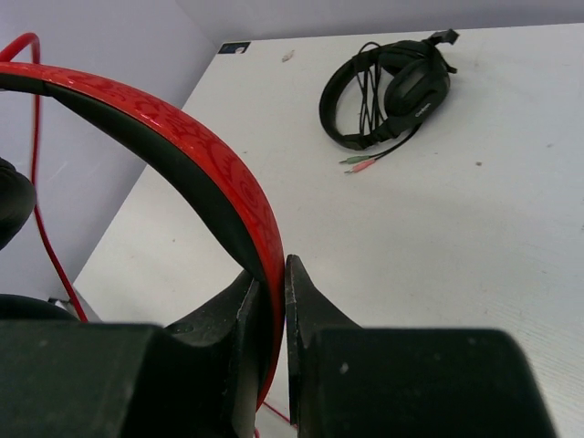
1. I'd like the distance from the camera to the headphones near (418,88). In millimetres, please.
450 millimetres.
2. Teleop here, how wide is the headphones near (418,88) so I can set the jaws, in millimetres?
198 millimetres.
